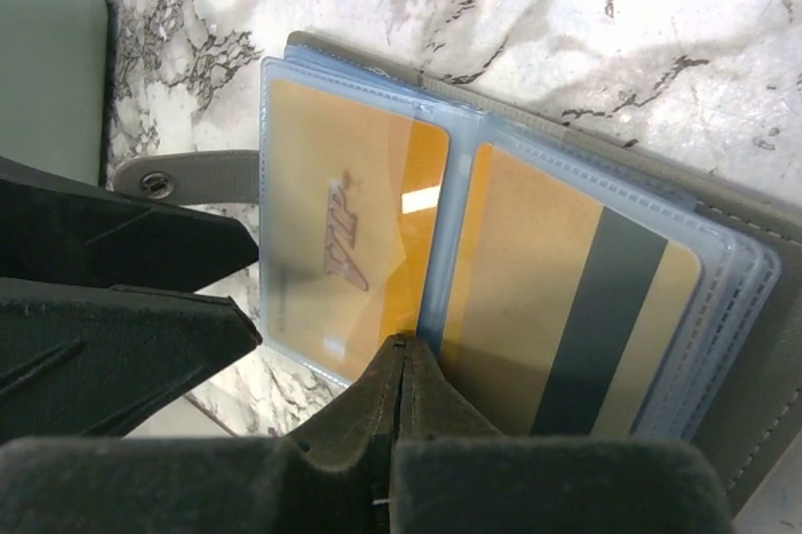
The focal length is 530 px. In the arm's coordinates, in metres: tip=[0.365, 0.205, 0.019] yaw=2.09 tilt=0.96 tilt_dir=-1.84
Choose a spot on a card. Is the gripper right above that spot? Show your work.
Card: at (570, 295)
Where the gripper would land: (427, 342)
Offset right in the picture ≈ 0.054 m
Offset up in the picture ≈ 0.028 m
Picture right, in the arm's axes = (cos(yaw), sin(yaw)) = (cos(2.09), sin(2.09)) = (-0.496, 0.868)
Picture up, in the arm's axes = (-sin(yaw), cos(yaw)) = (-0.868, -0.496)
Move = offset right * picture right + offset up * picture up = 0.054 * (-0.496, 0.868) + 0.028 * (-0.868, -0.496) = (-0.051, 0.033) m
Target = tip + move = (0.365, 0.205) + (-0.051, 0.033) = (0.314, 0.238) m
Length of the move = sqrt((-0.051)^2 + 0.033^2) = 0.061 m
Lined up (within 0.02 m)? 0.061 >= 0.02, so no
